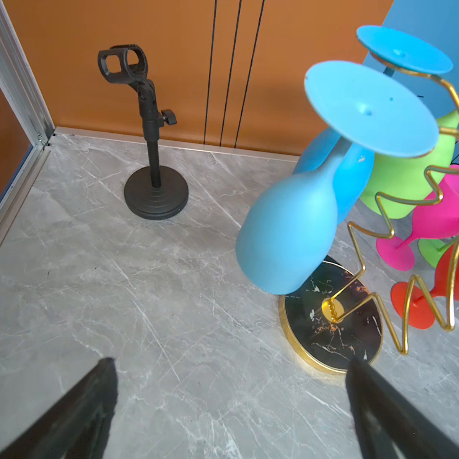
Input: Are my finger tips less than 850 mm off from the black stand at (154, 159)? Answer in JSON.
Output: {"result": true}
